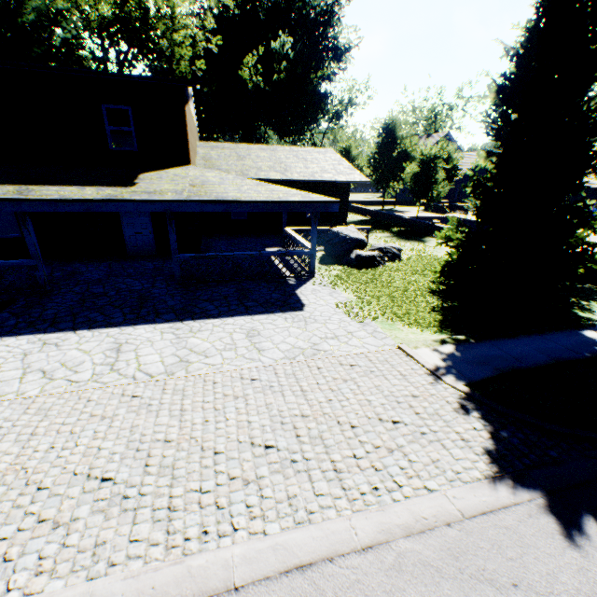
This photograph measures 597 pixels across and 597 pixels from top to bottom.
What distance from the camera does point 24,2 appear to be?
22.3m

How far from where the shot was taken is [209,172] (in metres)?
12.4

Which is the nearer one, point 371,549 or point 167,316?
point 371,549

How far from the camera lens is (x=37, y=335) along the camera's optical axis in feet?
23.7

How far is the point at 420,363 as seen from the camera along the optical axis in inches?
256

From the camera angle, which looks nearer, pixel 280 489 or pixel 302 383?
pixel 280 489

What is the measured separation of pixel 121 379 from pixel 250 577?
14.0ft

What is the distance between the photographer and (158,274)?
1165 centimetres

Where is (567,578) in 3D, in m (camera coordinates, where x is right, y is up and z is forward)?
(2.77, -2.89, 3.07)

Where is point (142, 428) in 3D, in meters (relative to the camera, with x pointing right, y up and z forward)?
(-2.44, -2.03, 4.65)

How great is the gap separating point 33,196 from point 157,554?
9.47 meters

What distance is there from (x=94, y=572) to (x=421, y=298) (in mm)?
9832

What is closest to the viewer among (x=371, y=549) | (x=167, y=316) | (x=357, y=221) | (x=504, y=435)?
(x=371, y=549)

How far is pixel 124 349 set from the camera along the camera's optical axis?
678 cm

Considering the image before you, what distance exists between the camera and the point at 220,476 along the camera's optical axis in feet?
13.0

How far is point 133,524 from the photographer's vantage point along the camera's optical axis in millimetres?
3389

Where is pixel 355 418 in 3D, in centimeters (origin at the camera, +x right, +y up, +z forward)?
(95, -199, 496)

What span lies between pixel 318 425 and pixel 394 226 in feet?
74.8

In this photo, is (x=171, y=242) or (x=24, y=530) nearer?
(x=24, y=530)

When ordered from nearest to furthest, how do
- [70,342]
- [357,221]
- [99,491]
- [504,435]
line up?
[99,491], [504,435], [70,342], [357,221]

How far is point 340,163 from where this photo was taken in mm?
21547

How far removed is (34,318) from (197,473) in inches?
285

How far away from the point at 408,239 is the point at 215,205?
14.4 m
